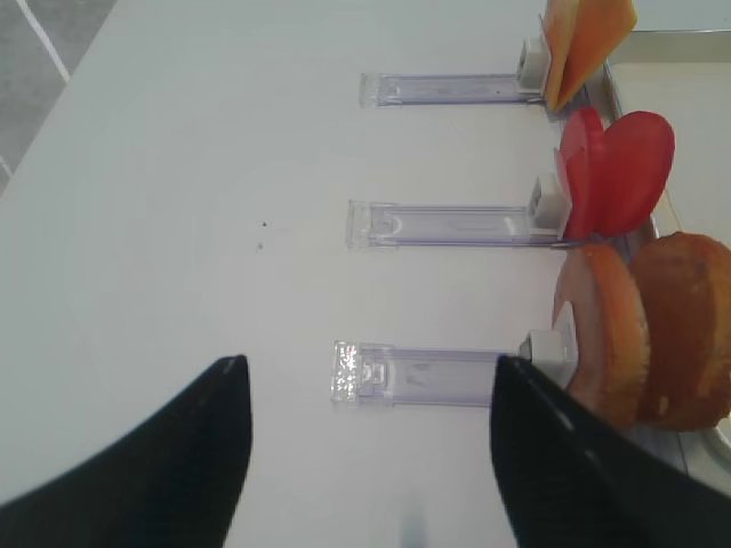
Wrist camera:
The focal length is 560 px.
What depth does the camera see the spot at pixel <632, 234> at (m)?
0.372 meters
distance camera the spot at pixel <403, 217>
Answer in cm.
40.5 centimeters
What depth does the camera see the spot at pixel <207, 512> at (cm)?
9.3 centimeters
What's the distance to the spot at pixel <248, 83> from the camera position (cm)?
51.4 centimeters
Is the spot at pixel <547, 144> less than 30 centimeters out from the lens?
no
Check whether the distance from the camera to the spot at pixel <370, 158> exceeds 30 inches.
no
